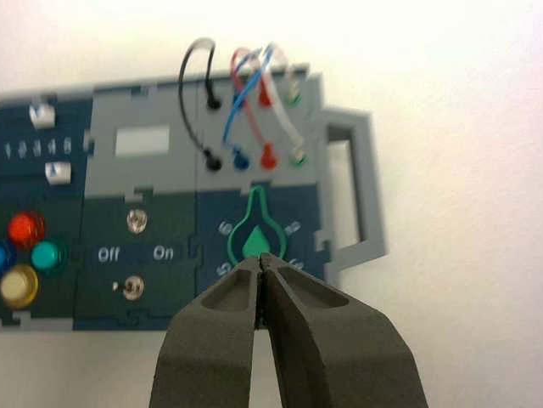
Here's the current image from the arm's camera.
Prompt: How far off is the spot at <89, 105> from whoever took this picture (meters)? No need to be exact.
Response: approx. 0.32 m

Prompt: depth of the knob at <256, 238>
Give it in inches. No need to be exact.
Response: approx. 11 in

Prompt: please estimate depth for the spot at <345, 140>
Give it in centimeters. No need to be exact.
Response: approx. 32 cm

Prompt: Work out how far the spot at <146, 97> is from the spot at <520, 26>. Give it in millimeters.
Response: approx. 406 mm

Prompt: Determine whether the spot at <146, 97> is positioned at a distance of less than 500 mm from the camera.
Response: yes

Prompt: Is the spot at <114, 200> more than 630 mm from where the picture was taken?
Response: no

